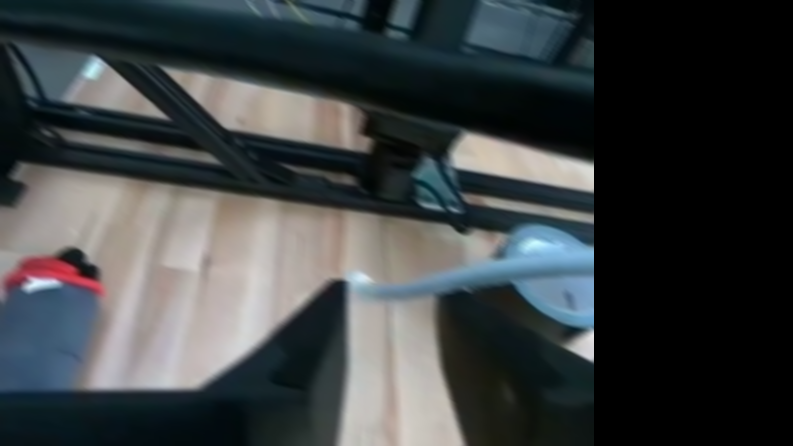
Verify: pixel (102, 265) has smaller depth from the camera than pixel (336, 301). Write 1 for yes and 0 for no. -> 0
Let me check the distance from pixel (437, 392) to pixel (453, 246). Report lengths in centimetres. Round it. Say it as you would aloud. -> Sixteen centimetres
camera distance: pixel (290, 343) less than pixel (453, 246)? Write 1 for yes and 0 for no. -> 1
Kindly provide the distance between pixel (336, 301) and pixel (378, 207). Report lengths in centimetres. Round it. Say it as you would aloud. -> Thirty-eight centimetres
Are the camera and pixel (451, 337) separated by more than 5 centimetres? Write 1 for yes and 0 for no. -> 1
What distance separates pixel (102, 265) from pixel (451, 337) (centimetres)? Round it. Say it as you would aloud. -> Thirty-six centimetres
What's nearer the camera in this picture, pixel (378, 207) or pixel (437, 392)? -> Pixel (437, 392)
